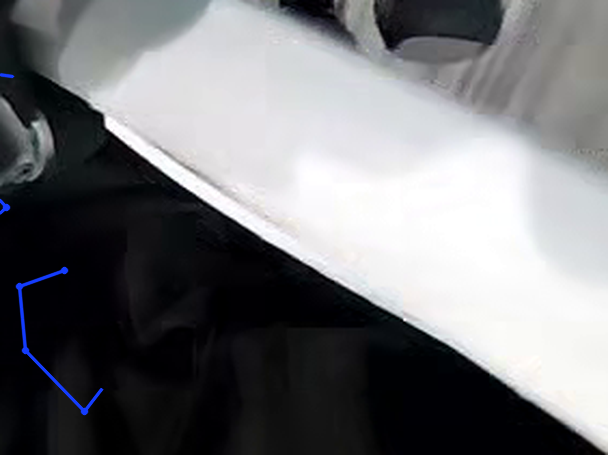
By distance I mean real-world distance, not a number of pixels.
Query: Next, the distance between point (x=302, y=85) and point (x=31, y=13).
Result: The distance of point (x=302, y=85) from point (x=31, y=13) is about 43 mm.
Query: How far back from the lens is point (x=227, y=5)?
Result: The camera's distance to point (x=227, y=5) comes out to 85 mm.
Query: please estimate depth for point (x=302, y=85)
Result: The estimated depth of point (x=302, y=85) from the camera is 80 mm.
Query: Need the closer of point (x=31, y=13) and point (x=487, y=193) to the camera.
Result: Point (x=31, y=13) and point (x=487, y=193) differ in depth, and the closer of them is point (x=487, y=193).
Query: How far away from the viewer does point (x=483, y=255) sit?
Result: The range from the camera to point (x=483, y=255) is 72 mm.
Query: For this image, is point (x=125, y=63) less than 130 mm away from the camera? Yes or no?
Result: yes
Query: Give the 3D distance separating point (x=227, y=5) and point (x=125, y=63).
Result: The segment joining point (x=227, y=5) and point (x=125, y=63) has a length of 16 mm.
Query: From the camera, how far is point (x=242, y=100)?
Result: Seen from the camera, point (x=242, y=100) lies at a depth of 82 mm.
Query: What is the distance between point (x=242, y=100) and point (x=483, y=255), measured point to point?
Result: The Euclidean distance from point (x=242, y=100) to point (x=483, y=255) measures 33 mm.
